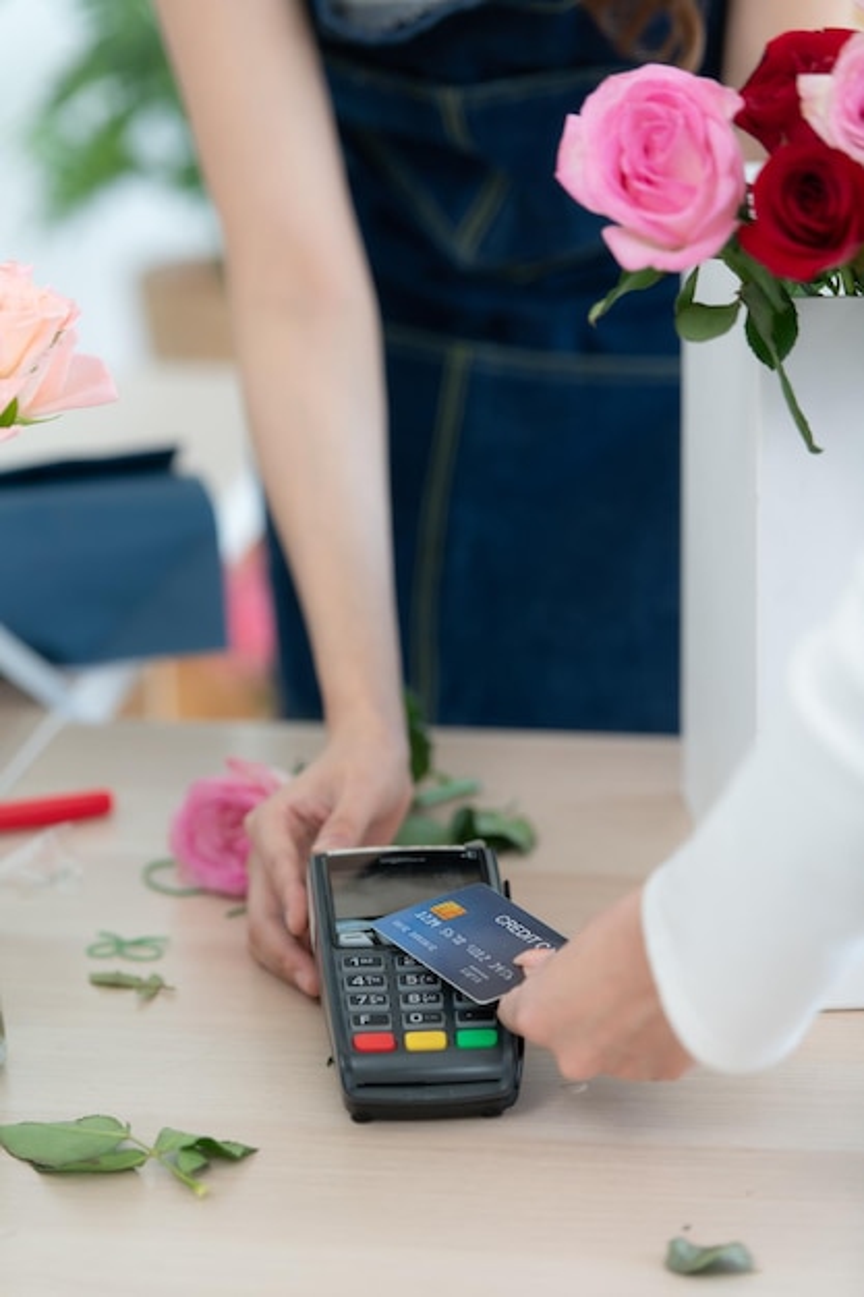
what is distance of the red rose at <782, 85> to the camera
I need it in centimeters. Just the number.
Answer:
118
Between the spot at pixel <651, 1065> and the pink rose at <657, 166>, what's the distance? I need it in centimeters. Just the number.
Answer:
35
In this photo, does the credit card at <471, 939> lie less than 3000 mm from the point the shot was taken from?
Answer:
yes
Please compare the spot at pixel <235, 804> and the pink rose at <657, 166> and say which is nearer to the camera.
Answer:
pink rose at <657, 166>
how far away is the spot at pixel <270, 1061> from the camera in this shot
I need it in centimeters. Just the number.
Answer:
126
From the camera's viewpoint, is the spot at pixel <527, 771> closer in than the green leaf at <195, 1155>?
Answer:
no
